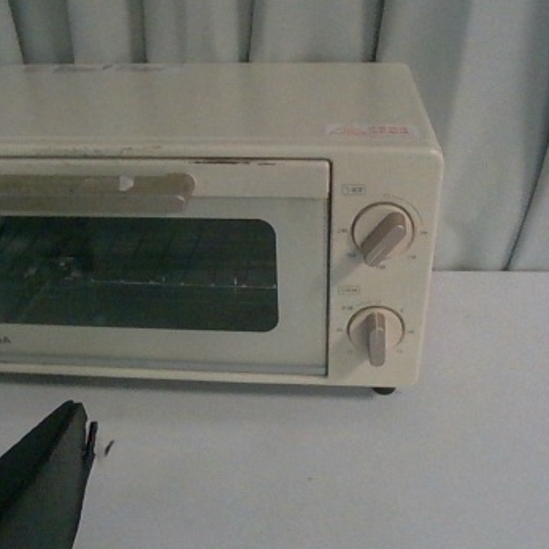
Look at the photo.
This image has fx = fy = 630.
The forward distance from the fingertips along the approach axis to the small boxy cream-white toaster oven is 25.1 centimetres.
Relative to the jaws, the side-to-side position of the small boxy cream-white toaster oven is 8.7 centimetres to the left.
